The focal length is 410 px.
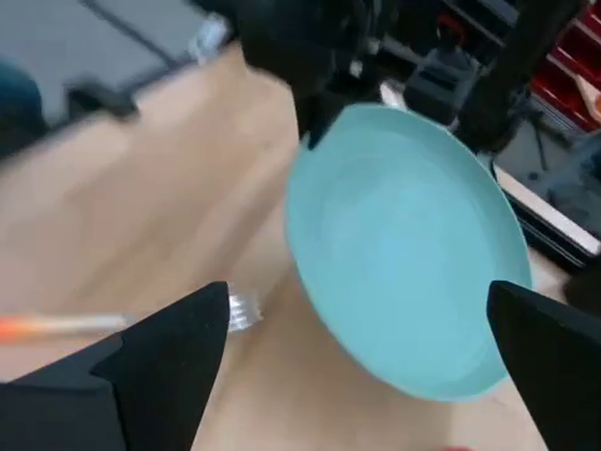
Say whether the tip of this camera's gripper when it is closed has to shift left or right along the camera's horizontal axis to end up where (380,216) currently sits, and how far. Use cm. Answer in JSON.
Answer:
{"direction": "right", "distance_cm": 5.3}

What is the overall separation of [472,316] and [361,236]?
0.370ft

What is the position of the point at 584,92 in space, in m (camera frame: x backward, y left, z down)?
(-2.248, -1.647, -0.775)

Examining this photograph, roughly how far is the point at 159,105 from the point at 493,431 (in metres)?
0.46

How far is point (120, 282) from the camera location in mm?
298

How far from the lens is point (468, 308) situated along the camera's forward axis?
0.33 metres

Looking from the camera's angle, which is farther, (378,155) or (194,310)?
(378,155)

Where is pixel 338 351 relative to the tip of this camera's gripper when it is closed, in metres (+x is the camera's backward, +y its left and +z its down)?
(-0.233, -0.017, 0.088)

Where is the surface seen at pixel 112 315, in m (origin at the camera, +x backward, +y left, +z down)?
(-0.281, 0.129, 0.061)

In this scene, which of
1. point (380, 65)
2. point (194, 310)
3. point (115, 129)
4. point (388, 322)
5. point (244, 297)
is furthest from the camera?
point (115, 129)

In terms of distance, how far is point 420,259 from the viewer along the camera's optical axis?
1.099 feet

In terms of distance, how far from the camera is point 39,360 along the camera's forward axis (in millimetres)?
247

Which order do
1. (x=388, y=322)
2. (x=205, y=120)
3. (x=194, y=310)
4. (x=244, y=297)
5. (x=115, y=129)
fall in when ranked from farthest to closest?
(x=205, y=120), (x=115, y=129), (x=244, y=297), (x=388, y=322), (x=194, y=310)

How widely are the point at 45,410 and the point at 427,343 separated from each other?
0.28m

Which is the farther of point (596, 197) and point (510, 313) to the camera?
point (596, 197)

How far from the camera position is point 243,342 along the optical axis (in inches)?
12.19

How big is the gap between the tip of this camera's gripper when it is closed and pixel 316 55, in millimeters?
132

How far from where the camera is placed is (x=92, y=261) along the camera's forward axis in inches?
11.72

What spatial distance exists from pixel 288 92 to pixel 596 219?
3.51 m

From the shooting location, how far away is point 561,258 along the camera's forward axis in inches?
23.86

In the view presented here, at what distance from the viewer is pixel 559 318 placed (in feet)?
0.25

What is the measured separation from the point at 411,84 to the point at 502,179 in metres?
0.55

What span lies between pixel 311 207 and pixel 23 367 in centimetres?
21.0

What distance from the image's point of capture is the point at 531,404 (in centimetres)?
8.5

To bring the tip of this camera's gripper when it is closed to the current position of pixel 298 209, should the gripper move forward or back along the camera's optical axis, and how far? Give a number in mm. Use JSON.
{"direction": "forward", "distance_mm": 198}

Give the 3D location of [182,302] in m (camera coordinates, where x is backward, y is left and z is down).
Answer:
(-0.090, 0.026, 0.017)
